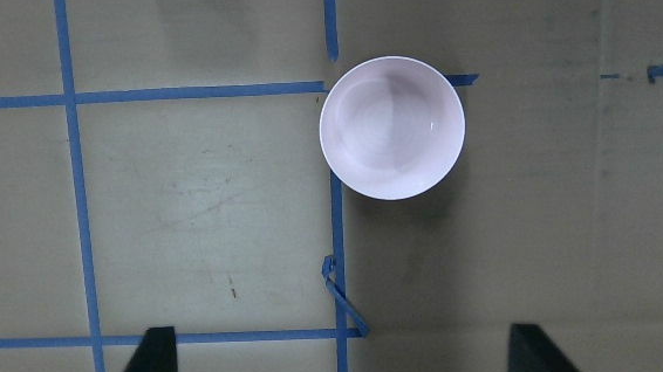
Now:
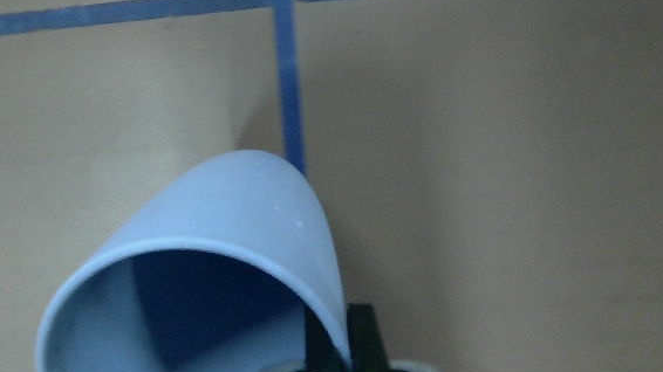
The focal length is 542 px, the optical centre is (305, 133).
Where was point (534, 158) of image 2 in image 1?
out of view
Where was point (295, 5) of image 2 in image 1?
out of view
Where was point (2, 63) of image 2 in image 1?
out of view
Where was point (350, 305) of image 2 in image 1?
on the gripper
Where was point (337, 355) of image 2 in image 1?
on the gripper
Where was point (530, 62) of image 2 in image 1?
out of view
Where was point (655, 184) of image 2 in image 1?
out of view
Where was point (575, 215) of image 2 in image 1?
out of view
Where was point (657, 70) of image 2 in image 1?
out of view
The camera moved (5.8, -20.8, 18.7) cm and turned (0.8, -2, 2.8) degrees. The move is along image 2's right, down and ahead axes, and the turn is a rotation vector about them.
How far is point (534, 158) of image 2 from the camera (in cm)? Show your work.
Match in image 1: out of view, so can't triangulate
Depth: about 26.7 cm
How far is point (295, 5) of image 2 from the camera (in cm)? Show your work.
Match in image 1: out of view, so can't triangulate
Depth: about 26.2 cm
